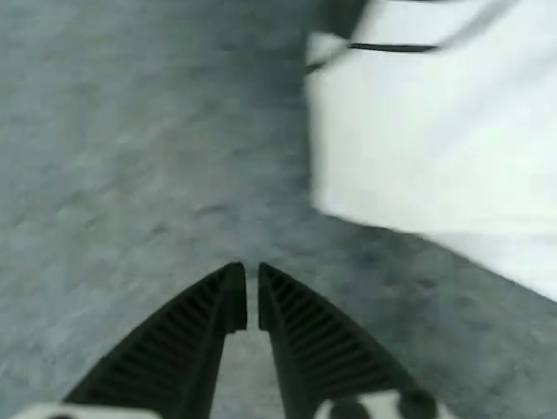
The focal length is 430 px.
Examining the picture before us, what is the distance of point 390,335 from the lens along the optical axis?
0.231m

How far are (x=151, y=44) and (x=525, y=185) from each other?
0.193 metres

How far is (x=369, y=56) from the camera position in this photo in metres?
0.204

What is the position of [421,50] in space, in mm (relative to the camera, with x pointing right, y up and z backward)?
(66, 74, -202)

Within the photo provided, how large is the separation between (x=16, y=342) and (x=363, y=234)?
205 millimetres

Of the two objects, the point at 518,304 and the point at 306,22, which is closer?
the point at 306,22

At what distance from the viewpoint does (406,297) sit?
8.91 inches

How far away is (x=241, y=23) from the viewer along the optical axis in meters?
0.204

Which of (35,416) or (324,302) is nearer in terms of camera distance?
(35,416)

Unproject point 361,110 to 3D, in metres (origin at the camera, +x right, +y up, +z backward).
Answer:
(0.040, 0.048, -0.209)

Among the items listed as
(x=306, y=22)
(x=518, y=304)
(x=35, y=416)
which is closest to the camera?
(x=35, y=416)

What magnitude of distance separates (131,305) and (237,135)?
0.110 meters

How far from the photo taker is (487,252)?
0.719 feet

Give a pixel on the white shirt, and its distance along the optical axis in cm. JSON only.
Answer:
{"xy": [442, 147], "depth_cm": 21.0}

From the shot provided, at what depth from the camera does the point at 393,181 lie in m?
0.215

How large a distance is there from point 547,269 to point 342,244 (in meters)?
0.102

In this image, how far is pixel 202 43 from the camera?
20.7 centimetres

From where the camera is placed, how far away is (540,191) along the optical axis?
0.695 ft
